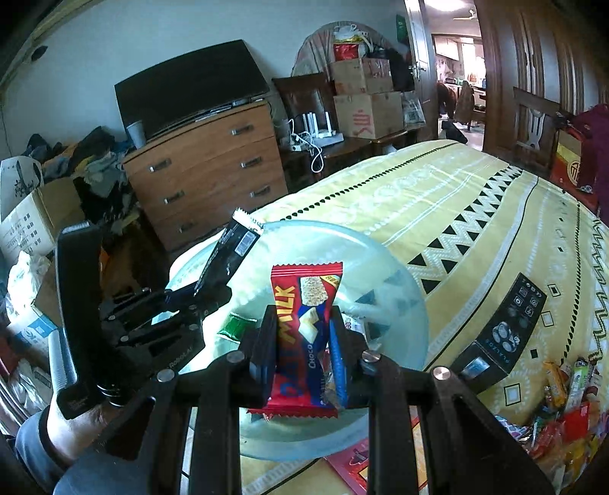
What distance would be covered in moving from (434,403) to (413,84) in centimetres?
220.8

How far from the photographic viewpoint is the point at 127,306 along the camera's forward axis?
0.507ft

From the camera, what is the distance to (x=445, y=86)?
2693mm

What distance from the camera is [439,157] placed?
2.575ft

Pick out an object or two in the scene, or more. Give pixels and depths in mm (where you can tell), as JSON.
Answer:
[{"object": "wooden dresser", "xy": [206, 171], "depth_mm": 987}, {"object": "yellow patterned bedspread", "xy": [457, 198], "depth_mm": 565}, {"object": "black box", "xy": [506, 335]}]

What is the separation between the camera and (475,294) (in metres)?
0.348

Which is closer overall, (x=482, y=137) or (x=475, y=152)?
(x=475, y=152)

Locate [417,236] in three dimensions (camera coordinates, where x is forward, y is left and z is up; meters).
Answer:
(0.484, -0.260, 0.038)

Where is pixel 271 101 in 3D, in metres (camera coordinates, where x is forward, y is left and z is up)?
(1.253, 0.198, 0.964)

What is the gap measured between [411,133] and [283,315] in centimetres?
205.1

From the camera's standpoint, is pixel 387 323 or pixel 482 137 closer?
pixel 387 323

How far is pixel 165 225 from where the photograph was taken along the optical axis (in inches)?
39.00

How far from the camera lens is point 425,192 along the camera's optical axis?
1.985ft

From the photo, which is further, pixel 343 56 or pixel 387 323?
pixel 343 56

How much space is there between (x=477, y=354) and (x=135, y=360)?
0.341 m

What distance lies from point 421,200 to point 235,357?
0.642 meters

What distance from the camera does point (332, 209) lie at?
602 millimetres

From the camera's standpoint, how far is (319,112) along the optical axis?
138.1cm
